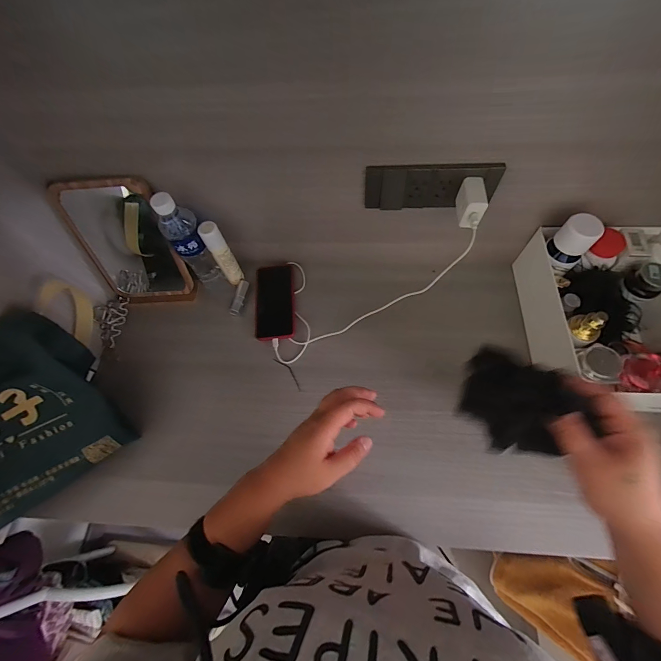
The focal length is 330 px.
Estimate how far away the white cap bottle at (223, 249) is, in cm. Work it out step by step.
Edge pixels: (203, 222), (239, 283)
Real span across the view ≈ 13.6 cm
Apparent span = √((239 - 203)² + (283 - 222)²) = 71 px
Distance = focal length · real span / apparent span = 330 · 13.6 / 71 = 63.2 cm
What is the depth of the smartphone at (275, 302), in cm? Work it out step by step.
Edge pixels: (275, 265), (275, 338)
Real span across the view ≈ 14.9 cm
Apparent span = 338 - 265 = 73 px
Distance = focal length · real span / apparent span = 330 · 14.9 / 73 = 67.4 cm
